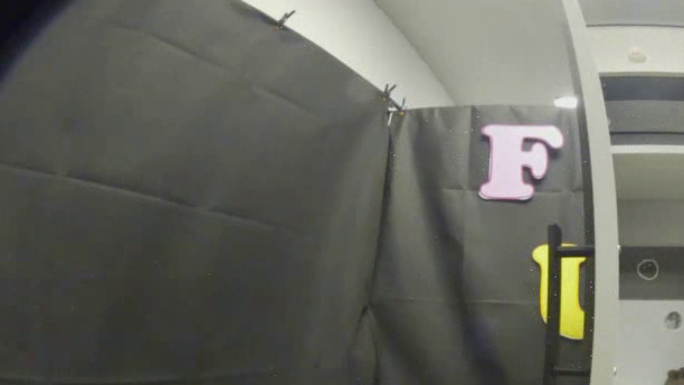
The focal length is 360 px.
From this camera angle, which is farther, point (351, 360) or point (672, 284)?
point (351, 360)

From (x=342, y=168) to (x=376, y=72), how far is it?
1068 mm

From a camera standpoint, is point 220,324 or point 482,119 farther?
point 482,119

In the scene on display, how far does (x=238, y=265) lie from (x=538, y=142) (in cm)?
101.2

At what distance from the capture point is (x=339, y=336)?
97.0 cm

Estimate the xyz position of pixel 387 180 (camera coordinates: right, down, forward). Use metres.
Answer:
(0.161, -0.048, 1.291)

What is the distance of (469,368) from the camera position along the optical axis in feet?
2.866

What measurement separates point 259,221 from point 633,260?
88.3 cm

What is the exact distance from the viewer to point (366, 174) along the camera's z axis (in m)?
1.247

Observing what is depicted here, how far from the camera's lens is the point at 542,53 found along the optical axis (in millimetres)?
2178

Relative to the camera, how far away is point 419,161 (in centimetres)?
125.7

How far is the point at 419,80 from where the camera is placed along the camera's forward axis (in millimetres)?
2453

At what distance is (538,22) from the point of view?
191.6cm

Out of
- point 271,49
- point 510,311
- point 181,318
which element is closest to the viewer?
point 181,318

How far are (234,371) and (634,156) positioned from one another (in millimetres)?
959

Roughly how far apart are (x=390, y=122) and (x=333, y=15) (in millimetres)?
897

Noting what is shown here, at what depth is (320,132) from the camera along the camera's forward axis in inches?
45.08

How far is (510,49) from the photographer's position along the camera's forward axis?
2.268 m

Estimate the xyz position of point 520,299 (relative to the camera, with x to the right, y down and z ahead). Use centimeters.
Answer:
(50.5, 34.2, 88.3)

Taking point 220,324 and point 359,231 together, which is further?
point 359,231

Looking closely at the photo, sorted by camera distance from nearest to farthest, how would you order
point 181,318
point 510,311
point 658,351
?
point 658,351, point 181,318, point 510,311

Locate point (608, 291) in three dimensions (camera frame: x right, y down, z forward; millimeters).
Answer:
(172, 68, 176)

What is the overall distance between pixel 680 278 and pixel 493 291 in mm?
559
